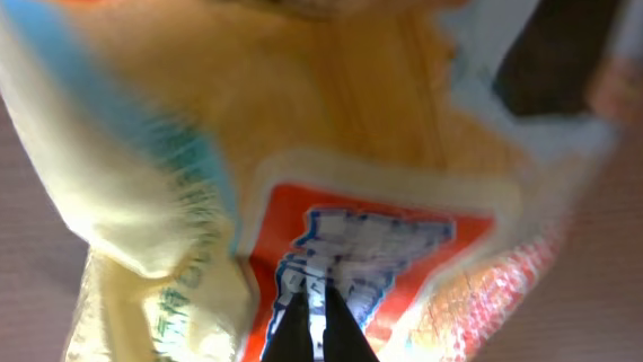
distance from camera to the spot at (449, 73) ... 11.0 cm
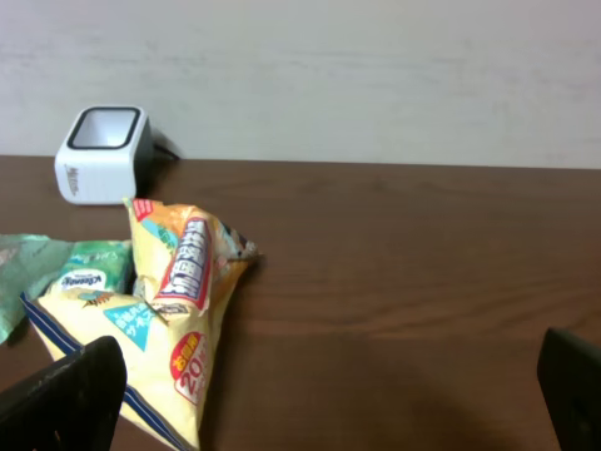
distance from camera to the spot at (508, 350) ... 29.7 cm
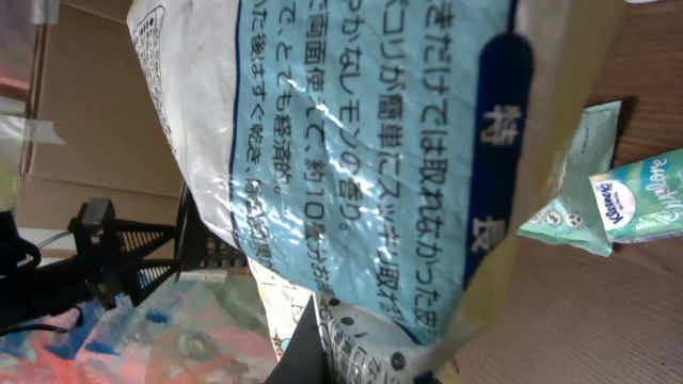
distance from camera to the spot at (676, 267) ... 23.4 cm
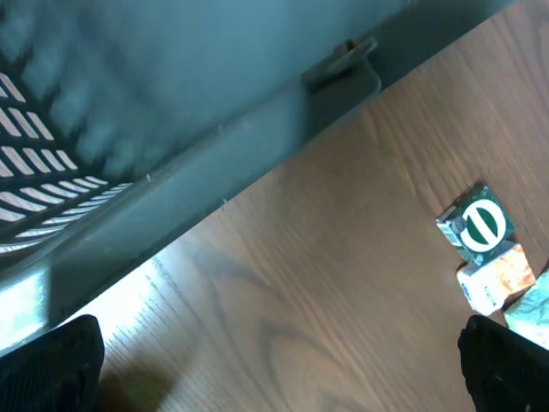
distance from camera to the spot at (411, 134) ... 40.3 cm
